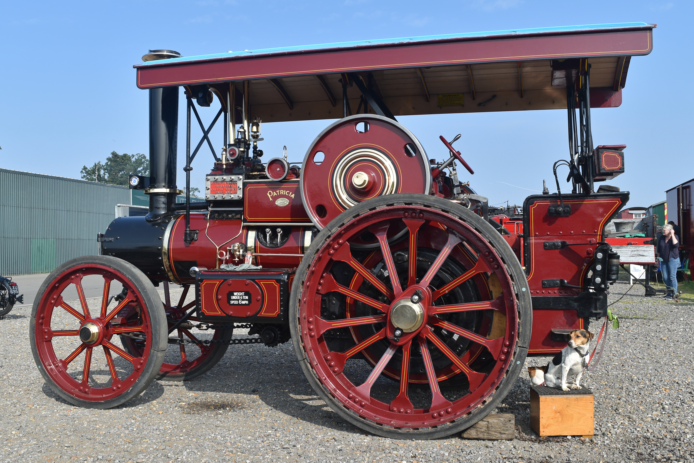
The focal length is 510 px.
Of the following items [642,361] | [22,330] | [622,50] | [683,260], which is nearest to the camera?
[622,50]

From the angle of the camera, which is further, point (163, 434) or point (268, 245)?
point (268, 245)

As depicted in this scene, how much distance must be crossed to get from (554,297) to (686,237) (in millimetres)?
13339

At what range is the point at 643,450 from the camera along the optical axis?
2.99 m

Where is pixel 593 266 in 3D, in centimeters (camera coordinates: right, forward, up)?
(160, 329, -23)

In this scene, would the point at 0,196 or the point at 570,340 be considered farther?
the point at 0,196

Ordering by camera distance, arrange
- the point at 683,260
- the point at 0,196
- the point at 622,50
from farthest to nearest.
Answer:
the point at 0,196, the point at 683,260, the point at 622,50

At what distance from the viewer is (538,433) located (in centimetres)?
320

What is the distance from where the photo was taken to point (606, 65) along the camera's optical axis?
374cm

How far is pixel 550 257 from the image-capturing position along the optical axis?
3.41 meters

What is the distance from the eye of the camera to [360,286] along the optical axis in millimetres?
3768

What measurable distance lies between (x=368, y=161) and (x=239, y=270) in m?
1.24

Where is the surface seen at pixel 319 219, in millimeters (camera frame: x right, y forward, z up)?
(-201, 3684, 83)

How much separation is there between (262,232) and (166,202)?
103 centimetres

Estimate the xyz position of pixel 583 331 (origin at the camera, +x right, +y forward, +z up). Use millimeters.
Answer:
(1498, 3217, -631)

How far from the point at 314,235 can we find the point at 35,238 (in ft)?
70.7

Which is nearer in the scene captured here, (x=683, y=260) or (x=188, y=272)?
(x=188, y=272)

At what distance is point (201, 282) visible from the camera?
3.71 metres

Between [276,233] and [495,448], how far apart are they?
7.26 ft

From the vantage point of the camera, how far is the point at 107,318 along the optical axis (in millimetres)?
3852

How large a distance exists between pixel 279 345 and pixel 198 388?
222cm

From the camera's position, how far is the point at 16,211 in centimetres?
2053

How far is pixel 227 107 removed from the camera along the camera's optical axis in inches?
180
